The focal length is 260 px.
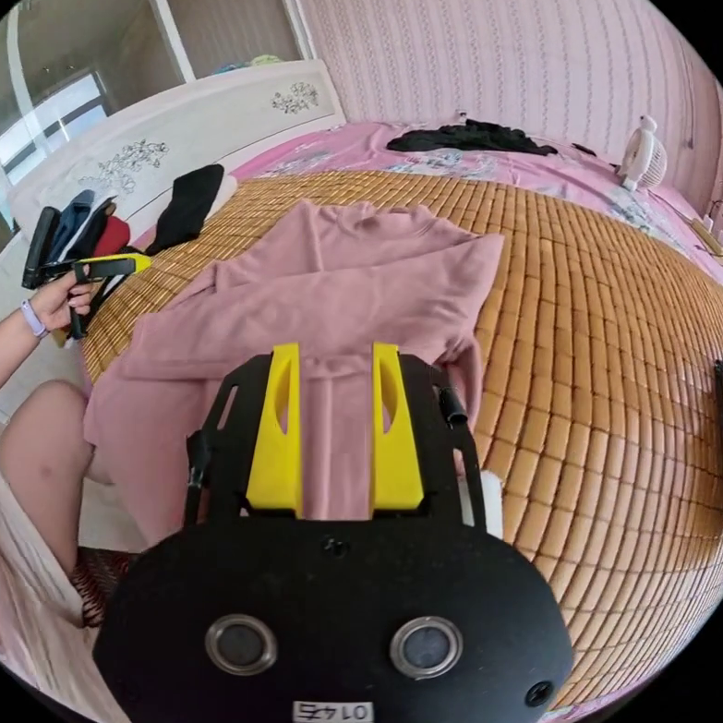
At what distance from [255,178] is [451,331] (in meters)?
1.180

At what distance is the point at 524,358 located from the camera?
29.0cm

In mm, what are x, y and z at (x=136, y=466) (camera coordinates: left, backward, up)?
(308, -257, -155)

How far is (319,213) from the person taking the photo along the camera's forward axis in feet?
1.735

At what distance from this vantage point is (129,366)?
353 mm

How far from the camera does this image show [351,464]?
0.248 metres

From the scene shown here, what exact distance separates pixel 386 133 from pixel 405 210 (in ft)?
3.682

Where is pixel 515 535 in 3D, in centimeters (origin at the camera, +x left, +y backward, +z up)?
(-14.8, -19.0, -16.4)

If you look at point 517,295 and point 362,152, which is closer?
point 517,295

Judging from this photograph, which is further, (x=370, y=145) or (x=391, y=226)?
(x=370, y=145)

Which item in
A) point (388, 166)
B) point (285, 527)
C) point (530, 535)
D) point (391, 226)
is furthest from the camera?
point (388, 166)

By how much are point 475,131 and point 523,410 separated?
1.241 metres

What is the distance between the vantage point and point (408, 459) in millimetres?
71

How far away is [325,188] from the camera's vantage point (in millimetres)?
670

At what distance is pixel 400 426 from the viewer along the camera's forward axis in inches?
3.14

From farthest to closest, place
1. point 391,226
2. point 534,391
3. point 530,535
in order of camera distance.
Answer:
point 391,226 → point 534,391 → point 530,535

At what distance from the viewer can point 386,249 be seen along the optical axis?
42.2 centimetres

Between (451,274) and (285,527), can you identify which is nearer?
(285,527)

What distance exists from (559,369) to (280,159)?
5.040 ft

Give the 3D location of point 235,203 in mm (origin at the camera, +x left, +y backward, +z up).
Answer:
(455, -764, 578)

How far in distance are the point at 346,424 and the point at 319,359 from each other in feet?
0.294

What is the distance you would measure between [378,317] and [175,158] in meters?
1.338

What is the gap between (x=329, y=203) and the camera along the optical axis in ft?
1.950
